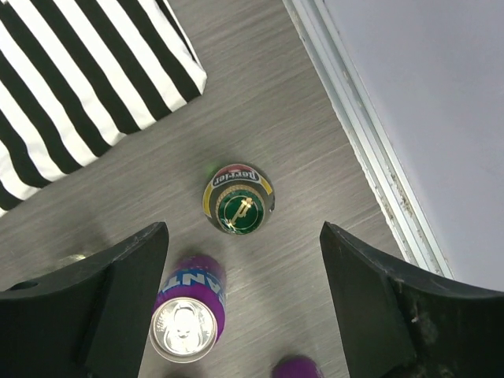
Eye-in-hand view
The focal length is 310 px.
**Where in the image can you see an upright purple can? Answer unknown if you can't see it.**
(x=188, y=315)

